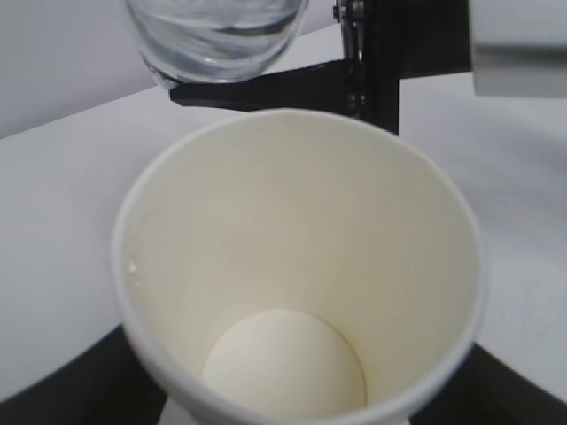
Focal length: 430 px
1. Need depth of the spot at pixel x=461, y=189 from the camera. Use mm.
Approximately 327mm.
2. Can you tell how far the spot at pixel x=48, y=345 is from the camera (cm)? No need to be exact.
22cm from the camera.
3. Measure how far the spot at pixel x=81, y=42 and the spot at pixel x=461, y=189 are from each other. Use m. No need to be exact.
0.33m
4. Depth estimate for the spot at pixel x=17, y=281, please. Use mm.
The camera is 251mm from the spot at pixel x=17, y=281.
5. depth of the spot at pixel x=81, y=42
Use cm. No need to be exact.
Roughly 37cm from the viewpoint.
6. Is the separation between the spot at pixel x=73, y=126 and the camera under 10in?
no
